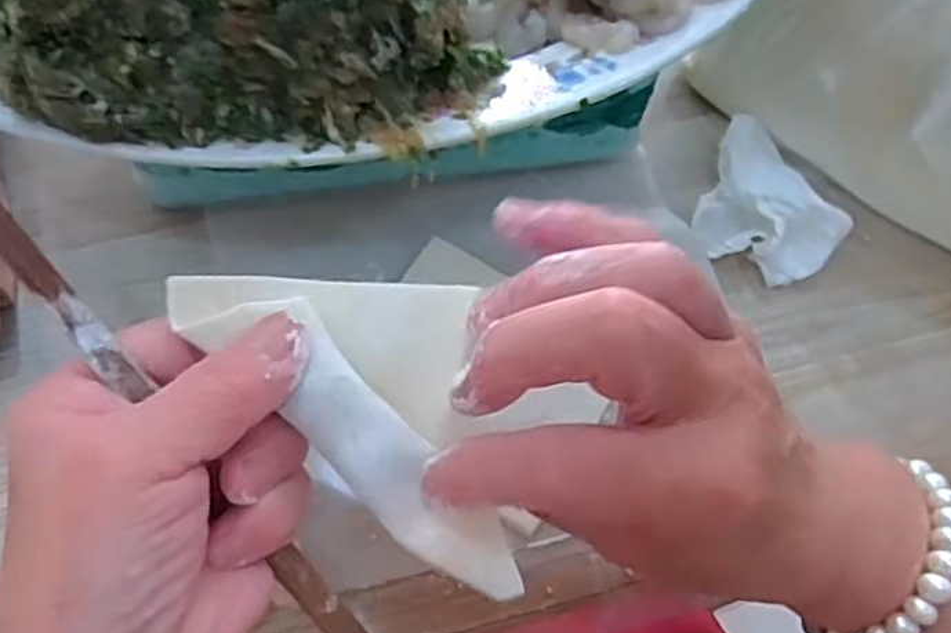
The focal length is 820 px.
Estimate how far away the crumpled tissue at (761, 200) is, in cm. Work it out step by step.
Edge pixels: (719, 143), (830, 257)
Real span ≈ 6.9 cm
Span in the image = √((830 - 719)² + (257 - 143)²) = 159 px
Depth = focal length · real span / span in the image = 820 · 6.9 / 159 = 35.6 cm
